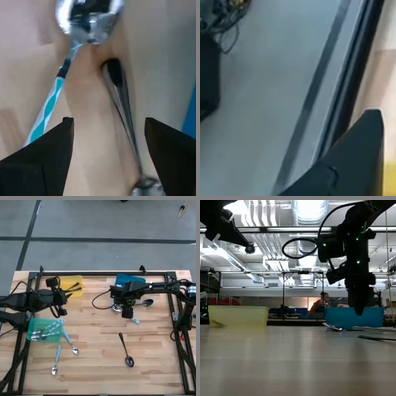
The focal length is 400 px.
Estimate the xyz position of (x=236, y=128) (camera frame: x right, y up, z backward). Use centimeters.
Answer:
(-31.6, -15.8, -224.1)

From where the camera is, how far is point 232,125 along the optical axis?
2291 mm

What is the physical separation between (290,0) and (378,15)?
2024mm

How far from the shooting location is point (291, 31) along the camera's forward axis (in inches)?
89.89

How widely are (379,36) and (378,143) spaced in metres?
0.417

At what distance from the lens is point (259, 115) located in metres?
2.148

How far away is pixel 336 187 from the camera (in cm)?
6.6

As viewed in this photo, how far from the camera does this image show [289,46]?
223.8 cm

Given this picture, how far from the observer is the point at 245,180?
6.522ft

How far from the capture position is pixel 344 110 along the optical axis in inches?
17.91

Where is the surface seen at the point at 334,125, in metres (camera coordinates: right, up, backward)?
(0.042, -0.030, -0.450)

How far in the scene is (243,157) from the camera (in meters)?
2.078

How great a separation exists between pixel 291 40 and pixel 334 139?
183.5cm

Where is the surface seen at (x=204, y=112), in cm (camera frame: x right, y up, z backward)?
(-53.7, -7.9, -249.5)

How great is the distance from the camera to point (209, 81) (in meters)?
2.536
